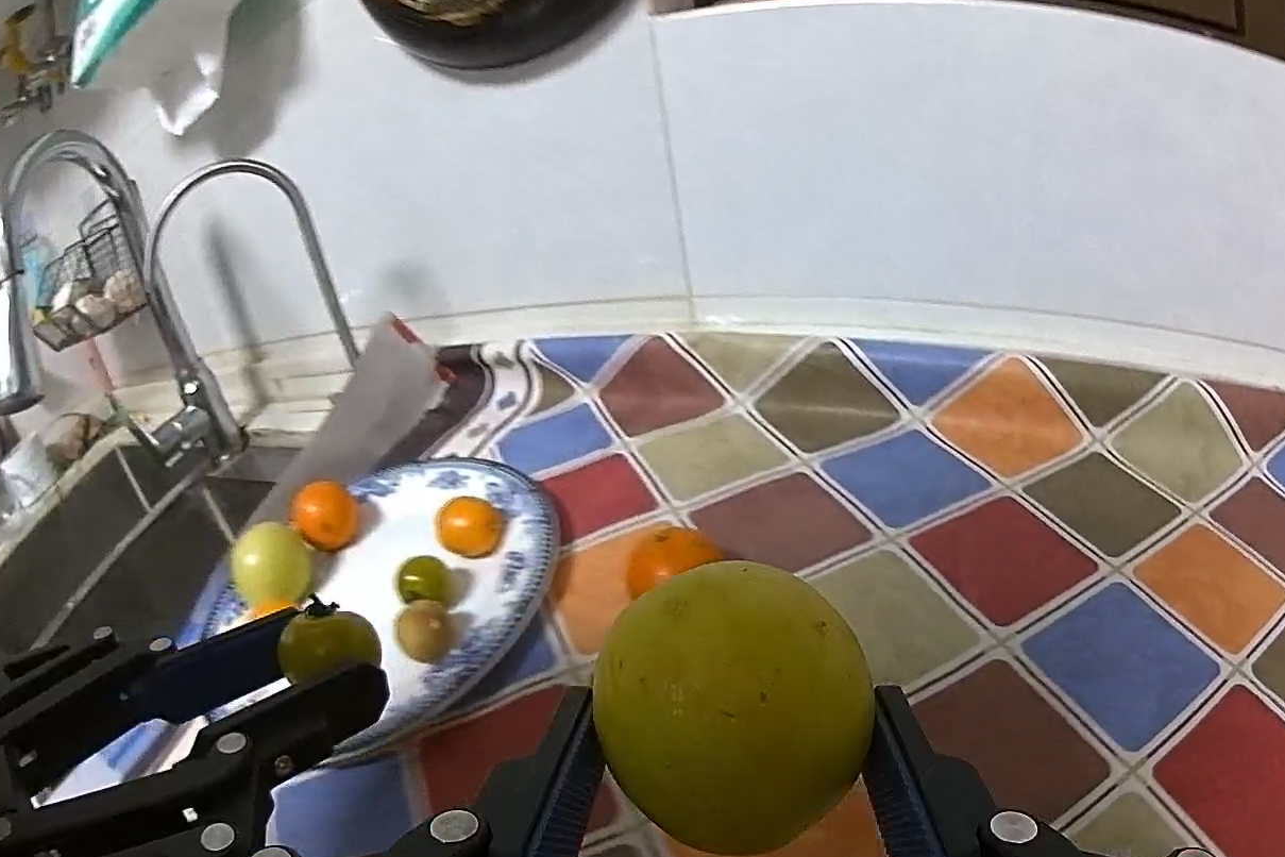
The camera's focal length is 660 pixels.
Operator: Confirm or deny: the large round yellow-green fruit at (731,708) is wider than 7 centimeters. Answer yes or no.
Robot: No
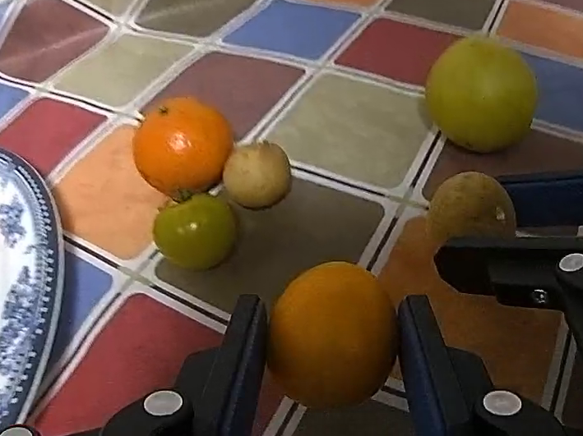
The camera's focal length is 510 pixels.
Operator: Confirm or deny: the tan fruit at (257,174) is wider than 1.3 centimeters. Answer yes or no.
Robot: Yes
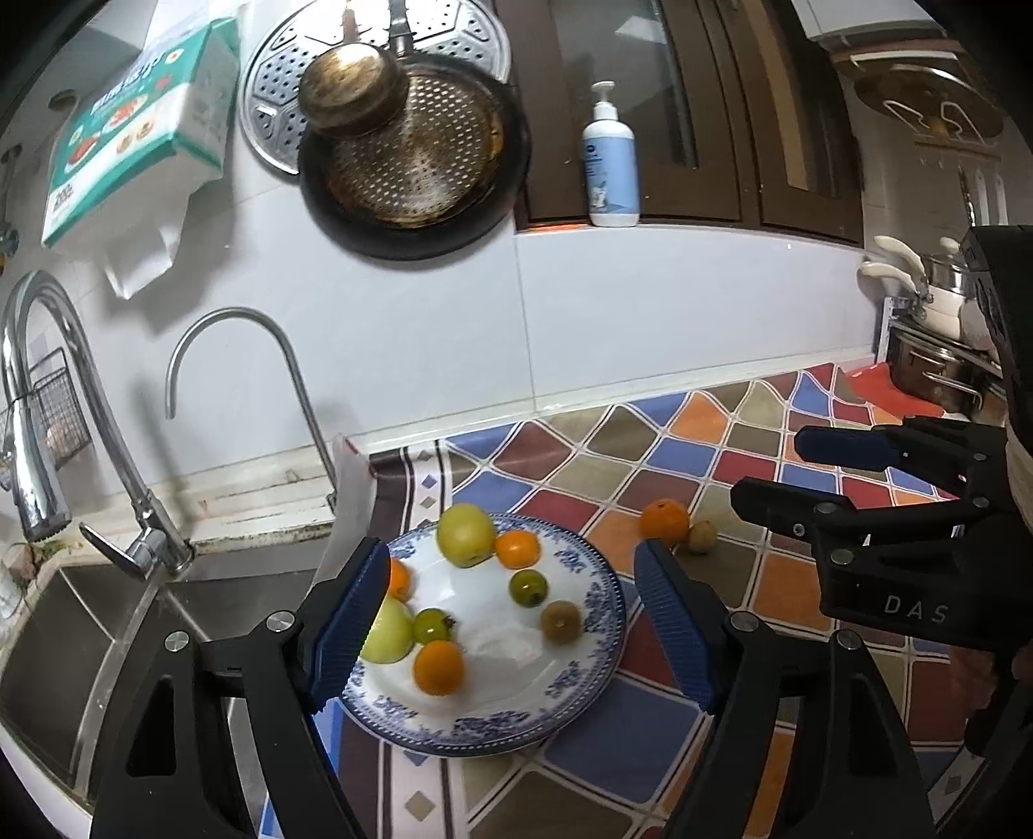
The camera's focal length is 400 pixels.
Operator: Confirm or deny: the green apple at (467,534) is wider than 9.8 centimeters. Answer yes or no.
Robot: No
